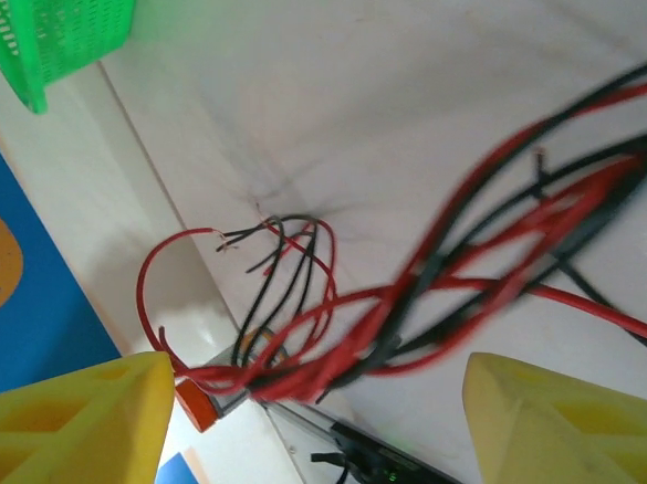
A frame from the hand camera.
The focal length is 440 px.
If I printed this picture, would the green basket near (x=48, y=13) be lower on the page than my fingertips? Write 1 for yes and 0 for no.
0.
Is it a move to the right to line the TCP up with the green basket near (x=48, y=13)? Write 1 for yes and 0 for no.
0
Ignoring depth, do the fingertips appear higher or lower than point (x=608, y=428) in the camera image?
Higher.
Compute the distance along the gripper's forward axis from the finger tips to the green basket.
About 21.1 cm.
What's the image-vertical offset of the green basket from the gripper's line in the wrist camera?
Up by 6.6 cm.
